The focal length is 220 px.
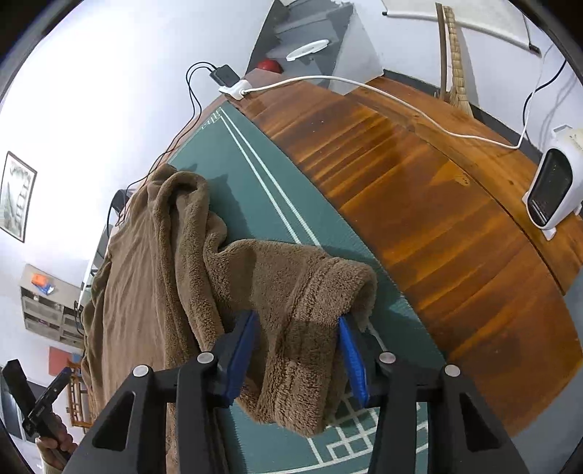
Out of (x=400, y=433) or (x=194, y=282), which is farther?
(x=194, y=282)

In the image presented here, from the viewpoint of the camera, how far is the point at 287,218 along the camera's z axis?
0.658 feet

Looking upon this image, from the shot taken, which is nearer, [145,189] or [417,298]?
[417,298]

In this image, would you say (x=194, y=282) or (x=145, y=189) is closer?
(x=194, y=282)

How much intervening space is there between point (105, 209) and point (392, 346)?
2729mm

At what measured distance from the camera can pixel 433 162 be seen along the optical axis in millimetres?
151

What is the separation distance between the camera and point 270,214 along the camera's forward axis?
0.702 feet

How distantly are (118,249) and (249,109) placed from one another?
1.604 feet

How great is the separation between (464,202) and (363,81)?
56.41 inches

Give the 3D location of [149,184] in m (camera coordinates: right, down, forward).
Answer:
(-0.253, -0.128, 0.319)

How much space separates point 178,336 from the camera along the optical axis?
0.609 feet

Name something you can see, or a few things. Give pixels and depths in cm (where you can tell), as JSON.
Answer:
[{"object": "wooden table", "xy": [419, 219], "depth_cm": 14.3}, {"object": "small white heater", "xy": [553, 183]}, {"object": "straw broom", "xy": [455, 57]}]

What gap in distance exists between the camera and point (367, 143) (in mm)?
192

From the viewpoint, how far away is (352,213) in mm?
172

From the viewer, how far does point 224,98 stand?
1.744ft

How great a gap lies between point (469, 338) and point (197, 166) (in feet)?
1.524

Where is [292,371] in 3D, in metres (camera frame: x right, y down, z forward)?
(-0.002, 0.060, 0.109)

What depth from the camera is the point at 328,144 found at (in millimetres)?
217
